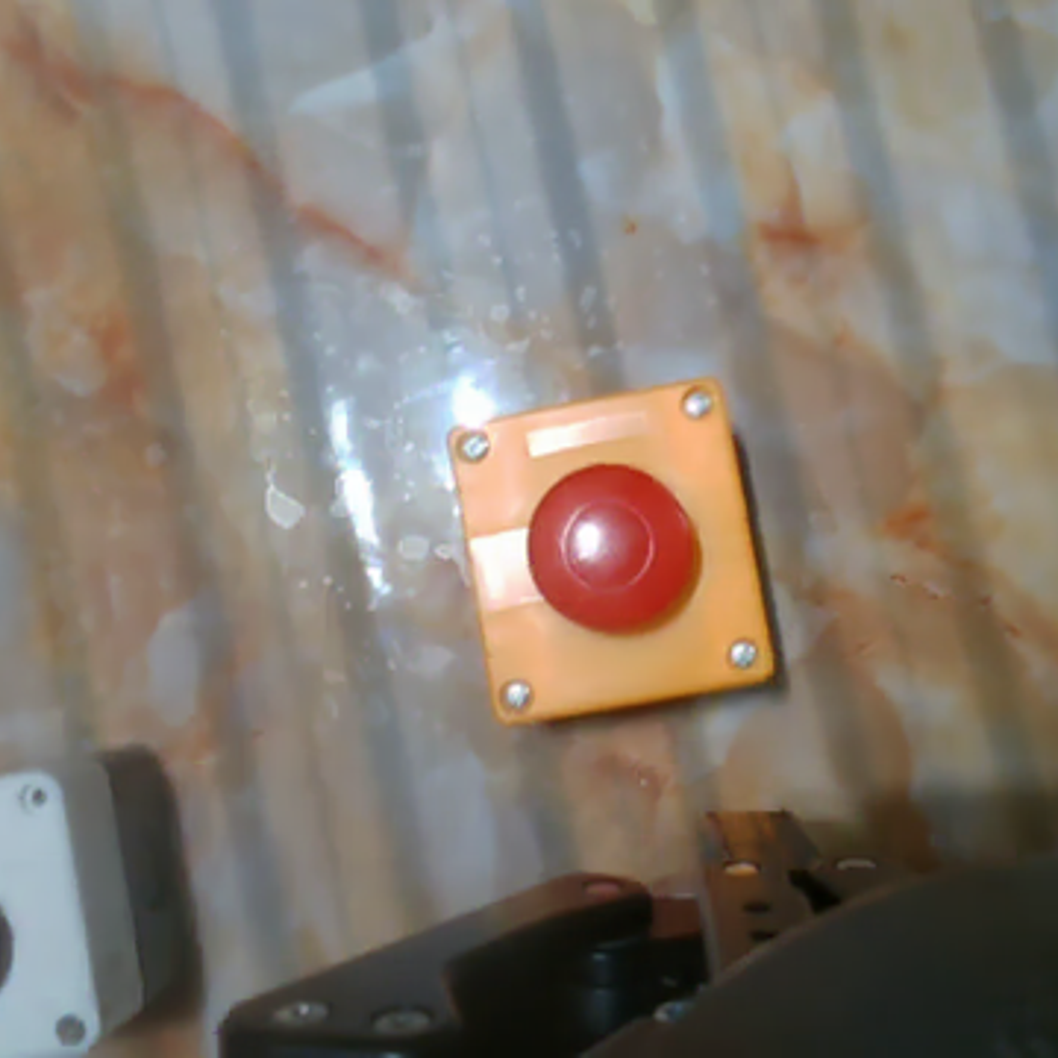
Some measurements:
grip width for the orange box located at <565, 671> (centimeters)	7
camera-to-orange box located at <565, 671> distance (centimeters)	34
